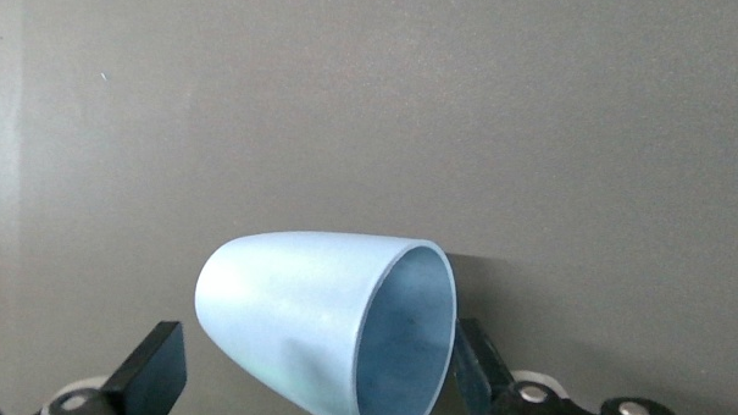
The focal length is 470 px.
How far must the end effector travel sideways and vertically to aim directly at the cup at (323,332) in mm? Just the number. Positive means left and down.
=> [-1, -7]
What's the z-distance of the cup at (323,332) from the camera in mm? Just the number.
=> 163
